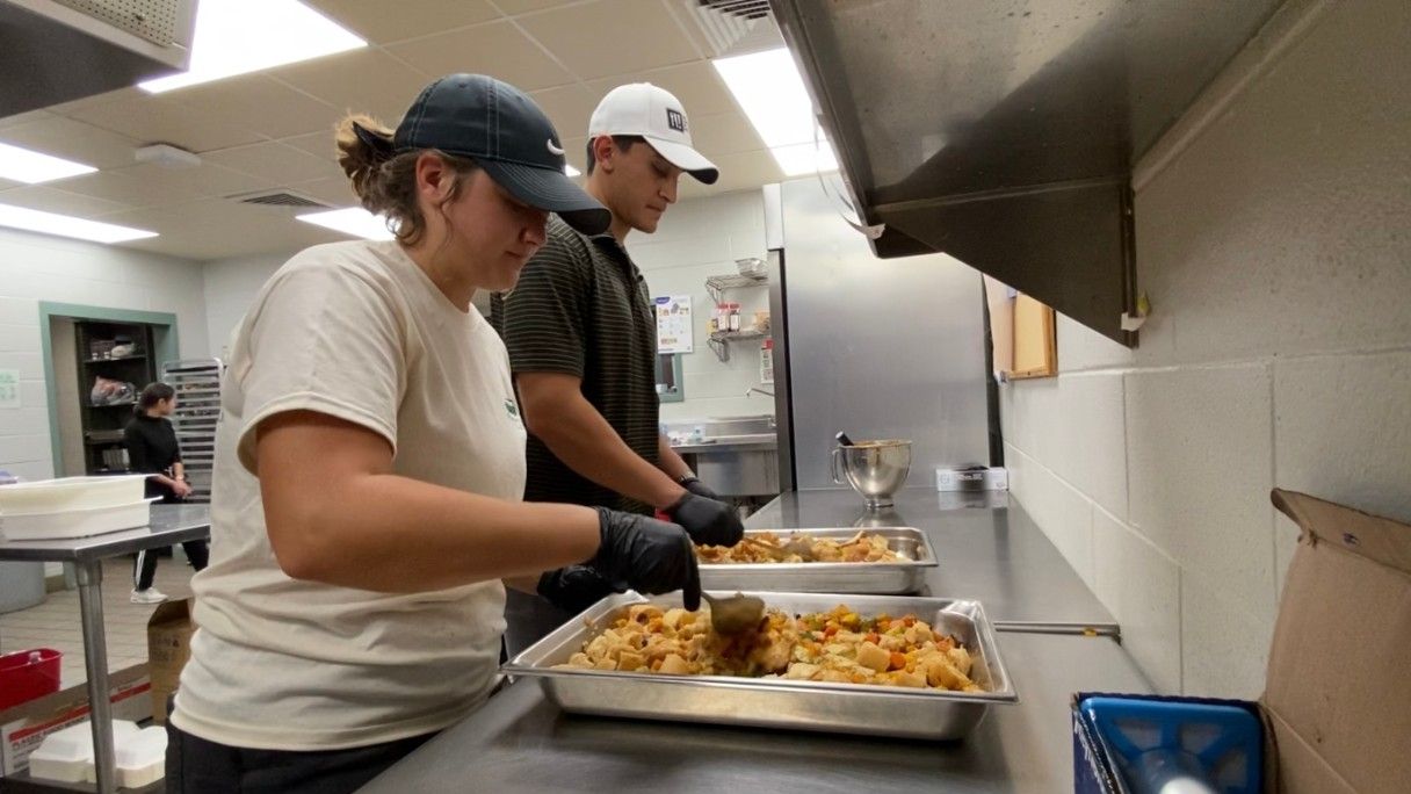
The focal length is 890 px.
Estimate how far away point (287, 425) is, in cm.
78.8
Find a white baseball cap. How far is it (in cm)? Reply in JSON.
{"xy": [652, 125], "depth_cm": 146.4}
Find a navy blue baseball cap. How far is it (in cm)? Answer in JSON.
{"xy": [498, 144], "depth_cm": 94.0}
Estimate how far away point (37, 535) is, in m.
2.034
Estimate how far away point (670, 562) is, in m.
0.943
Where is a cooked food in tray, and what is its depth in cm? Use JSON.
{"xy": [781, 650], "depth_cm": 89.8}
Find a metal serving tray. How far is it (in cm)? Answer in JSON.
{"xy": [775, 690], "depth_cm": 79.8}
